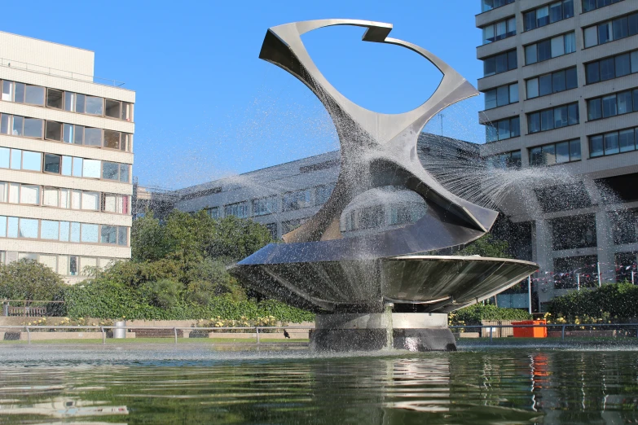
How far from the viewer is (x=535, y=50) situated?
194ft

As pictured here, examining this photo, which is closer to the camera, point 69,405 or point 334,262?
point 69,405

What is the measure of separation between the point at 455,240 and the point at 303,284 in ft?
9.51

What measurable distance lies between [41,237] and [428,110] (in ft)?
138

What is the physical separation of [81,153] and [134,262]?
1176 cm

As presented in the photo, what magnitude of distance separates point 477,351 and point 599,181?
40716 millimetres

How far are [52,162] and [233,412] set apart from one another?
5202 centimetres

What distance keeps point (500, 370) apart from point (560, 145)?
167ft

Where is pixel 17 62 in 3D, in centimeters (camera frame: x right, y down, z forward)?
(-2042, -1018, 5369)

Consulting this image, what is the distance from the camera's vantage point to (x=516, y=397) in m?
5.24

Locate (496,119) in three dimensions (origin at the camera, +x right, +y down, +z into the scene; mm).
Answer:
(13656, -7173, 60938)

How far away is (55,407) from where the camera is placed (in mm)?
4859

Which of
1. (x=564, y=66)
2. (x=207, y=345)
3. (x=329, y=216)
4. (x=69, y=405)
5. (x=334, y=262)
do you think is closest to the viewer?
(x=69, y=405)

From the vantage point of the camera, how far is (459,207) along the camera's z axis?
565 inches

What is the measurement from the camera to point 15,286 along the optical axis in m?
41.9

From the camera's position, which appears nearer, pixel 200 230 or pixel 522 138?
pixel 200 230

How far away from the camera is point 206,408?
4781mm

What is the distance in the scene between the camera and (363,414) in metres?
4.46

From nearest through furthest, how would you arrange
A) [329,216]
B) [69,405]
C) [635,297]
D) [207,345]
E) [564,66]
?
[69,405] < [329,216] < [207,345] < [635,297] < [564,66]

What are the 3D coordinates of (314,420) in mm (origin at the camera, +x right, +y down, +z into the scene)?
(-26, 1108, 4219)

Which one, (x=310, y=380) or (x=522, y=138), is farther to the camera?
(x=522, y=138)

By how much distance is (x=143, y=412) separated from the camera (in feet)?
15.1

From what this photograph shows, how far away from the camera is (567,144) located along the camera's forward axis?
5584cm
